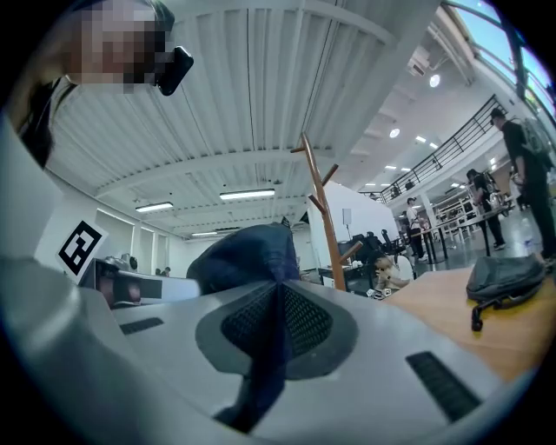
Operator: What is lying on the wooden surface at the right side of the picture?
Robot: It is a dark grey pouch or small bag.
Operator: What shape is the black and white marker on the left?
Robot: The black and white marker is square.
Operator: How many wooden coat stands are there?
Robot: Just one.
Operator: What's the distance to the rack @ (323, 214) from the camera position?
Robot: Close to 0.44 meters.
